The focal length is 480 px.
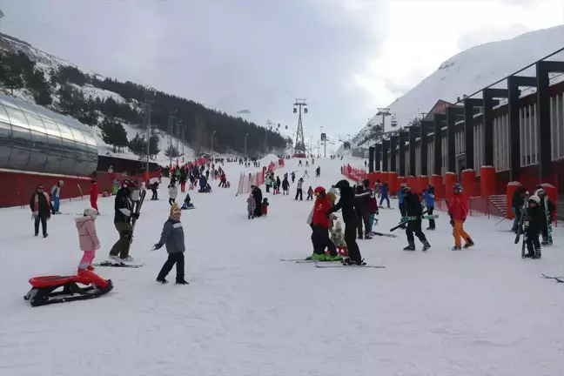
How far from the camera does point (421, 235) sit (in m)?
10.6

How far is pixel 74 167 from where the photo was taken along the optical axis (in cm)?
2895

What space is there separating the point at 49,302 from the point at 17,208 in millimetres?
16622

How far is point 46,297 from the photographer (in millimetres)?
6258

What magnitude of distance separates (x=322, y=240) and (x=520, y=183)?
13871 mm

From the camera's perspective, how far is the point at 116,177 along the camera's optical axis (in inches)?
1291

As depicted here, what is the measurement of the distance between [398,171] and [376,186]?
52.3ft

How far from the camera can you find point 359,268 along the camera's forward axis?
344 inches

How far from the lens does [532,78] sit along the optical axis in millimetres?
21531

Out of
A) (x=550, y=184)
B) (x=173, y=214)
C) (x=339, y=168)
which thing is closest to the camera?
(x=173, y=214)

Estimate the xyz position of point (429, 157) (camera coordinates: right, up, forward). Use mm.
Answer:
(10897, 2218, 35469)

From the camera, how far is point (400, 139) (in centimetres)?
3897

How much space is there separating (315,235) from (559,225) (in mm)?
10576

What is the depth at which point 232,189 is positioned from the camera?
116ft

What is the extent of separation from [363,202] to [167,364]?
8796 mm

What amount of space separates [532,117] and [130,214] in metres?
19.2

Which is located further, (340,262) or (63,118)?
(63,118)

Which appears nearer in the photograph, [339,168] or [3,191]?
[3,191]

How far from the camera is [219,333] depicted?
515 cm

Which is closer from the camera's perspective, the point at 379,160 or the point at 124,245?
the point at 124,245

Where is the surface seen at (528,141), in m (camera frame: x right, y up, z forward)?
(11.44, 2.16, 22.27)

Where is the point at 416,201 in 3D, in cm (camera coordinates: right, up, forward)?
(294, -30, 1051)

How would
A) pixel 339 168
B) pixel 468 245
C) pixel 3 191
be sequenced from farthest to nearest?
pixel 339 168
pixel 3 191
pixel 468 245
